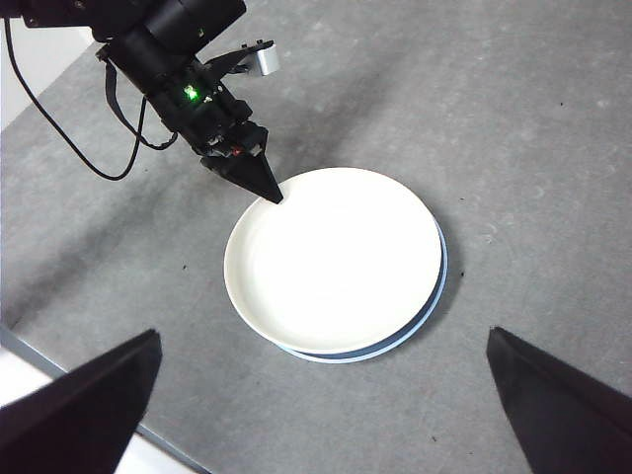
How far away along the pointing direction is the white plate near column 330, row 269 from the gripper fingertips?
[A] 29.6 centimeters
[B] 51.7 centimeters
[A] 29.6 centimeters
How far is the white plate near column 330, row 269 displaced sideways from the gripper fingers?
0.6 centimeters to the right
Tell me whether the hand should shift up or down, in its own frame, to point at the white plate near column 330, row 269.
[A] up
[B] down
[B] down
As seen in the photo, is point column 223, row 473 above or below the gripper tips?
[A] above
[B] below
[B] below
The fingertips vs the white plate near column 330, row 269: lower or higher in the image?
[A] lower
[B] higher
[A] lower
